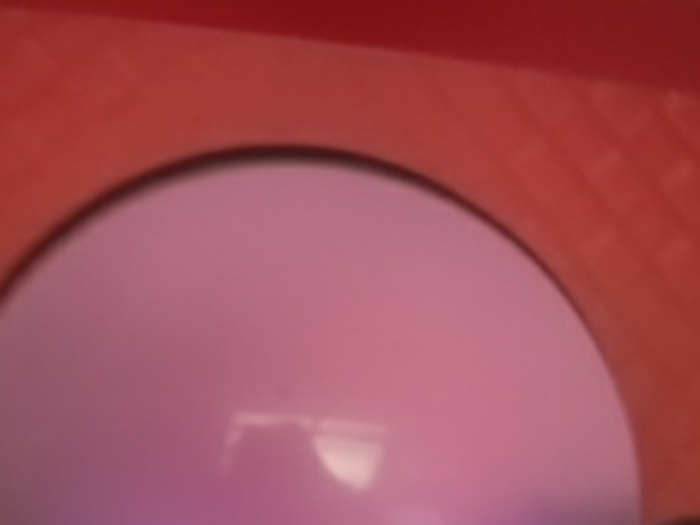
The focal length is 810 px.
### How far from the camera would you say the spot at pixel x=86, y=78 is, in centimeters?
The camera is 11.3 cm from the spot at pixel x=86, y=78.

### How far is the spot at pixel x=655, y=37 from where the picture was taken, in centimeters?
That's 11.9 cm.

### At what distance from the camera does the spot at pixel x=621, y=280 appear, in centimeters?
11.8 cm or so.

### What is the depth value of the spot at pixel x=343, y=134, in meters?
It's 0.116 m away.

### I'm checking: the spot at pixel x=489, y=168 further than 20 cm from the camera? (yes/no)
No

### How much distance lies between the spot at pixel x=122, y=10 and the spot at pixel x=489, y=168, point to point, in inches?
Roughly 2.2 in.

